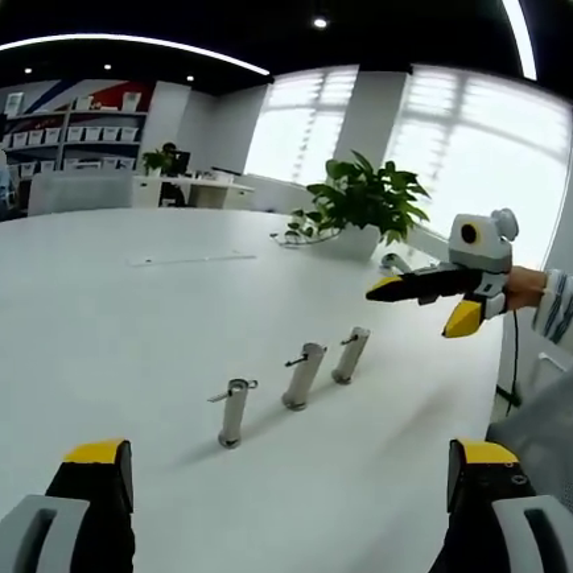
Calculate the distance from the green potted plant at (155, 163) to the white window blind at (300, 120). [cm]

I'd say 188.6 centimetres.

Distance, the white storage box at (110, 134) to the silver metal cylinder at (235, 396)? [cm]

Straight line: 519.6 centimetres.

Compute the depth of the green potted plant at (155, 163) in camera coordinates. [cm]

I'd say 256.2 centimetres.

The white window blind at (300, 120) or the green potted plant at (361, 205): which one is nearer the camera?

Pretty sure it's the green potted plant.

